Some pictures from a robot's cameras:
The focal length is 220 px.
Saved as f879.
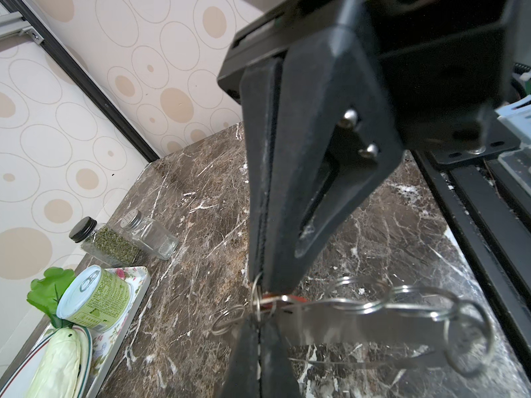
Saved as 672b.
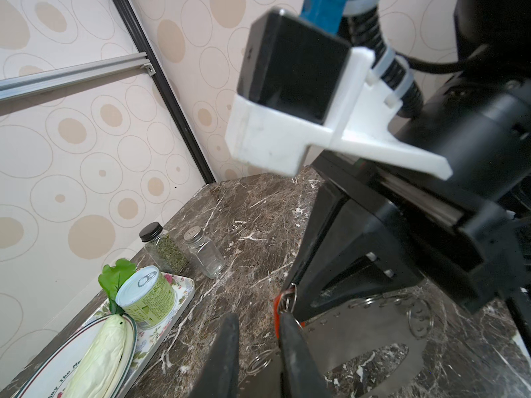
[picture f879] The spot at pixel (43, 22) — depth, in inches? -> around 22.0 inches
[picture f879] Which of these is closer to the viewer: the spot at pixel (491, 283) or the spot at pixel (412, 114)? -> the spot at pixel (412, 114)
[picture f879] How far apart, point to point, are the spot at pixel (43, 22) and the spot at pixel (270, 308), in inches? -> around 34.9 inches
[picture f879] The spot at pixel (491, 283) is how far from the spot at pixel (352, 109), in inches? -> around 8.0 inches
